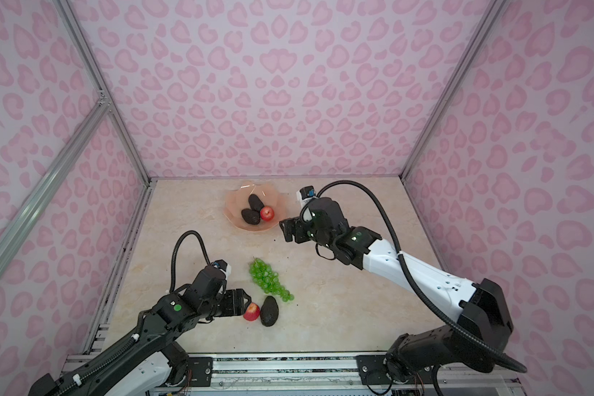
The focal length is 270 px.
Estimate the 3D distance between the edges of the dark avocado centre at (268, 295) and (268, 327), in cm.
9.4
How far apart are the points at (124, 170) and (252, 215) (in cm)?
56.2
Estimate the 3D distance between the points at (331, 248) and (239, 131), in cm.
65.9
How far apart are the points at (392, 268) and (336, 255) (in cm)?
11.8
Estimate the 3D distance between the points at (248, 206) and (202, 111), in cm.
40.8
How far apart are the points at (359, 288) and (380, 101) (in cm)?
67.1
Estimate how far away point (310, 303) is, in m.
0.874
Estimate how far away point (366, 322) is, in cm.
83.3
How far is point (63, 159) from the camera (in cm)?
73.5
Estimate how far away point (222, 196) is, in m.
1.165
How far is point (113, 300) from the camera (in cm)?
90.5
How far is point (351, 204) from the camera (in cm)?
113.6
